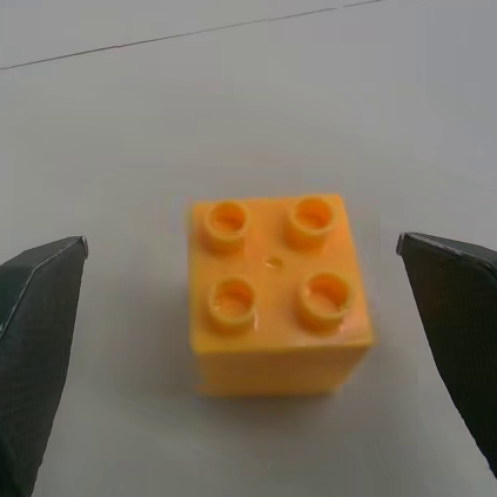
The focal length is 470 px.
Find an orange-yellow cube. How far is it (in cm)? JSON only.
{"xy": [276, 294], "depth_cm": 8.4}
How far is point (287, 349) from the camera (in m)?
0.079
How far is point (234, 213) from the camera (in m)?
0.091
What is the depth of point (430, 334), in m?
0.089
